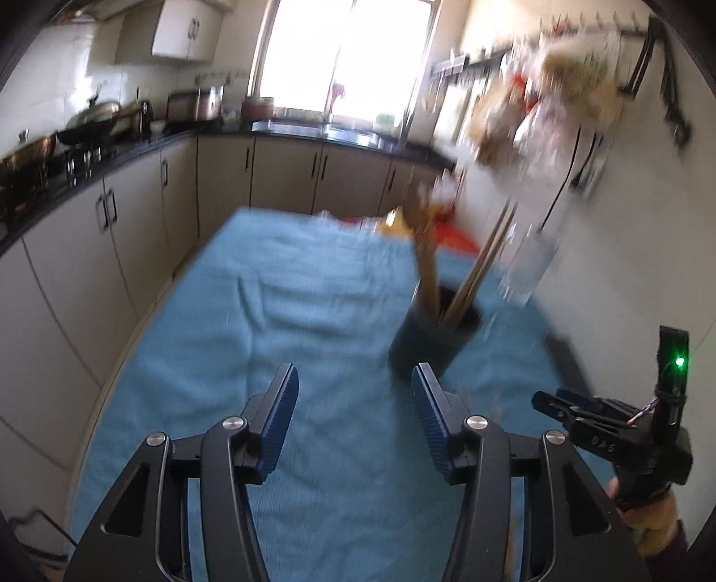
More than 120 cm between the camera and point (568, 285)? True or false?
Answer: False.
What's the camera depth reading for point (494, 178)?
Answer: Roughly 94.6 cm from the viewpoint.
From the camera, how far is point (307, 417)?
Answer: Looks like 25.2 cm.
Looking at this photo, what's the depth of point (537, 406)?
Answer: 19.9 cm or so.
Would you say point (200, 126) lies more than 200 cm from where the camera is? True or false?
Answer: False.
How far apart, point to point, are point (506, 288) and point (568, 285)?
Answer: Best guess: 22.8 cm.
